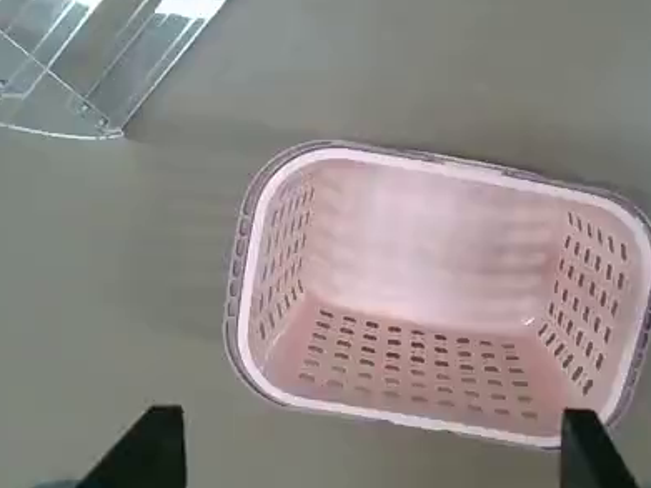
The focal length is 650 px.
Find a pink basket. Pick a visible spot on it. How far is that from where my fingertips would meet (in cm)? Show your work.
Where the fingertips would meet: pixel (376, 418), depth: about 15.6 cm
Pink basket: pixel (417, 290), depth: about 62.7 cm
Forward = object depth - fingertip depth = 62.7 - 15.6 = 47.1 cm
Right of the fingertips: about 1.4 cm
Down from the fingertips: about 2.8 cm
Straight-line distance = sqrt(forward^2 + right^2 + down^2) = sqrt(47.1^2 + 1.4^2 + 2.8^2) = 47.2 cm
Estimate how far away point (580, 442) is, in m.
0.121
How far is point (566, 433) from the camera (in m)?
0.130
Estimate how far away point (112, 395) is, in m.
0.647
